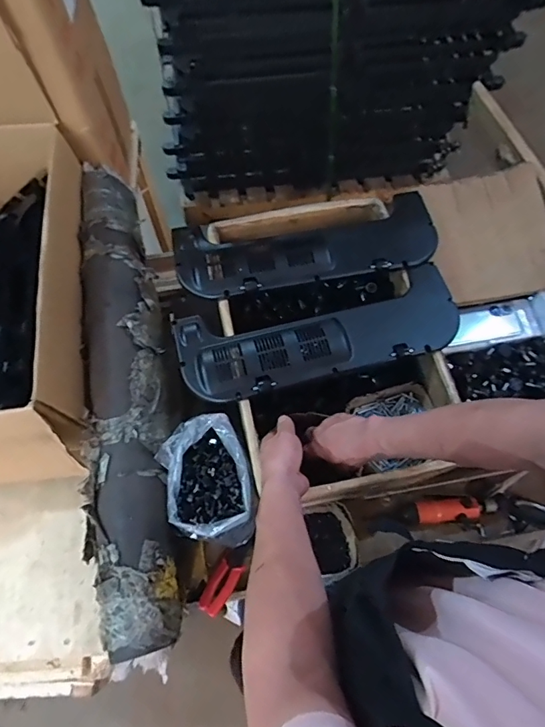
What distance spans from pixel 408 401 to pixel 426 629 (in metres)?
0.527

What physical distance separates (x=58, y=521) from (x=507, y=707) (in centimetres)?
79.4

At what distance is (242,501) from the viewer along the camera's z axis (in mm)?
697

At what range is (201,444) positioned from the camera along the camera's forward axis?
0.753m

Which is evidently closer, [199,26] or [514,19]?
[199,26]

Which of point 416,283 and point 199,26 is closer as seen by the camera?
point 416,283

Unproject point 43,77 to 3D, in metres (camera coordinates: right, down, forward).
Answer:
(-0.384, -0.479, 0.773)

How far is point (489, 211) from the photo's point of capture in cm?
93.0

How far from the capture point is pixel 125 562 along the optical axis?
64.3cm

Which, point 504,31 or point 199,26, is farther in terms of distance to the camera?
point 504,31

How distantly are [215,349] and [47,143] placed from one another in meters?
0.529

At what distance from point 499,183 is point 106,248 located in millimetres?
775

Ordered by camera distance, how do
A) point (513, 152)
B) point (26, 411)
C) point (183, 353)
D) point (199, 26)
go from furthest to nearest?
point (199, 26) → point (513, 152) → point (183, 353) → point (26, 411)

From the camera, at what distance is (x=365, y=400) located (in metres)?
0.842

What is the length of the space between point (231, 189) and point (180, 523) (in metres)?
1.614

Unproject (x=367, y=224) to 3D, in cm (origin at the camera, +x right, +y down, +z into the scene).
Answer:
(18.2, -26.7, 88.6)

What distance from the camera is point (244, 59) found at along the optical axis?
4.989 ft

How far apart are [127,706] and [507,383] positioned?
4.492ft

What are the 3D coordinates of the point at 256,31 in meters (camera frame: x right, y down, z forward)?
(-0.048, -1.021, 1.420)

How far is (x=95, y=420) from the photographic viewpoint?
723mm

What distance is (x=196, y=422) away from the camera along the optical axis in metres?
0.733

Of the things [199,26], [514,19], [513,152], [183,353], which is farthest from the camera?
[514,19]

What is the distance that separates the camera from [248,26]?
1.404m
